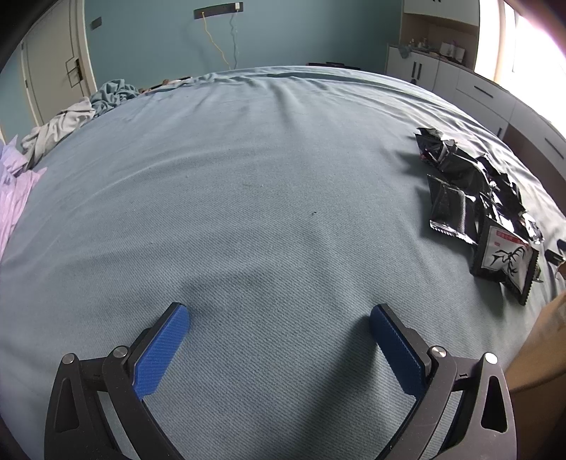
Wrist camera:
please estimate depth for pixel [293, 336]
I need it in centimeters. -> about 10.0 centimetres
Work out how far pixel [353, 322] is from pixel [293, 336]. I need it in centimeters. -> about 3.2 centimetres
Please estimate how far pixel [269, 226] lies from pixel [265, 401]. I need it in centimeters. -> about 10.4 centimetres
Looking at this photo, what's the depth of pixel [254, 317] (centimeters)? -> about 10.6 centimetres
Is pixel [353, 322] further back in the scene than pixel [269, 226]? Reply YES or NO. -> NO
